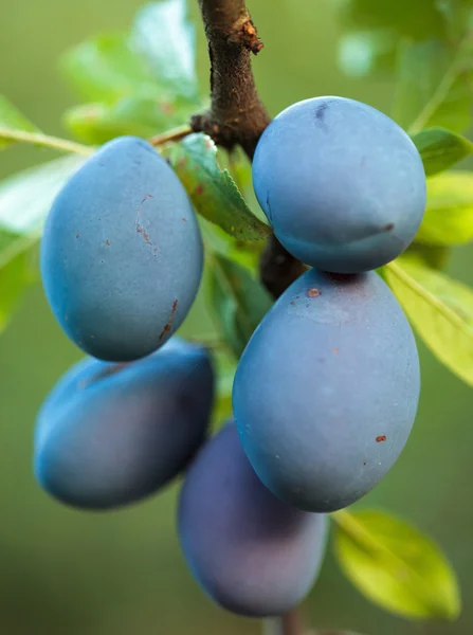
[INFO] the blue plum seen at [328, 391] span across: 3.0cm.
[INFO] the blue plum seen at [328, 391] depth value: 17.5cm.
